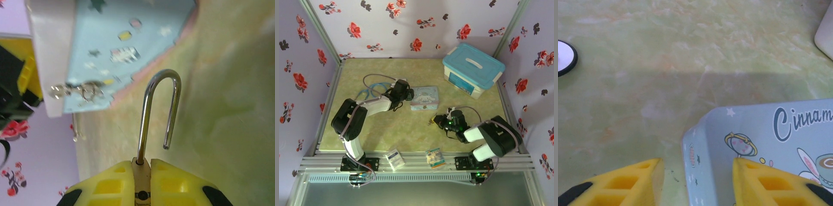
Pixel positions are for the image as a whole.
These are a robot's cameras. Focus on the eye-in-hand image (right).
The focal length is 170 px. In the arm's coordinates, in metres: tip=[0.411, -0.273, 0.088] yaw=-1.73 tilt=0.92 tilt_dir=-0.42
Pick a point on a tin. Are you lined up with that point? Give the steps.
Tin: pixel (704, 141)
Going straight down, the gripper lands at: (674, 160)
Offset right in the image ~ 0.004 m
Offset up in the image ~ 0.008 m
Image right, in the arm's axes = (cos(yaw), sin(yaw)) = (cos(-1.73), sin(-1.73)) = (-0.159, -0.987)
Image up, in the arm's axes = (-sin(yaw), cos(yaw)) = (0.987, -0.159)
Move = offset right * image right + offset up * image up = 0.004 * (-0.159, -0.987) + 0.008 * (0.987, -0.159) = (0.007, -0.005) m
New position = tip + move = (0.411, -0.273) + (0.007, -0.005) = (0.418, -0.278) m
Distance to move = sqrt(0.007**2 + (-0.005)**2) = 0.009 m
Lined up (within 0.02 m)? 0.009 < 0.02, so yes
